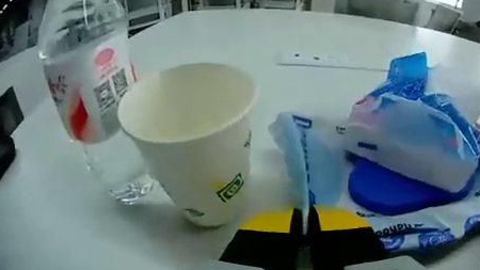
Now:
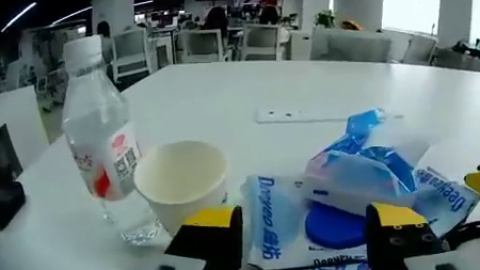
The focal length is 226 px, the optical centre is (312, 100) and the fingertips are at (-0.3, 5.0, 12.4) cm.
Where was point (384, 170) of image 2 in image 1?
[449, 123]
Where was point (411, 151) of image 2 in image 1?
[470, 106]
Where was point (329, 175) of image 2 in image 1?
[379, 125]
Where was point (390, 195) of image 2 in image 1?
[452, 157]
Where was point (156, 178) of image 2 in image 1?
[151, 110]
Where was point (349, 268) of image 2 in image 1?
[409, 239]
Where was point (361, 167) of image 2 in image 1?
[420, 117]
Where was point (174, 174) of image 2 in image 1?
[180, 103]
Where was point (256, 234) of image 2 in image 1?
[295, 188]
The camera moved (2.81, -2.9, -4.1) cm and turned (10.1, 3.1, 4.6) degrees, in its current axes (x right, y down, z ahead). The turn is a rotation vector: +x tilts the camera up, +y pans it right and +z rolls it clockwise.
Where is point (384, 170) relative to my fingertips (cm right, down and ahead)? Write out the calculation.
Same point in image 1: (449, 123)
Lens distortion: too large to triangulate
Depth by eye ≈ 17.1 cm
Right of the camera ≈ 5.9 cm
Down from the camera ≈ 5.7 cm
From the fingertips = (right, down, depth) − fingertips = (5.9, 5.7, 17.1) − (-0.3, 5.0, 12.4) = (6.2, 0.7, 4.7) cm
Between the fingers? no
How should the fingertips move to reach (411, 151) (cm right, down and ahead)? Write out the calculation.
Same point in image 1: (470, 106)
Lens distortion: too large to triangulate
Depth by eye ≈ 20.1 cm
Right of the camera ≈ 9.7 cm
Down from the camera ≈ 4.9 cm
From the fingertips = (right, down, depth) − fingertips = (9.7, 4.9, 20.1) − (-0.3, 5.0, 12.4) = (10.0, -0.1, 7.7) cm
Between the fingers? no
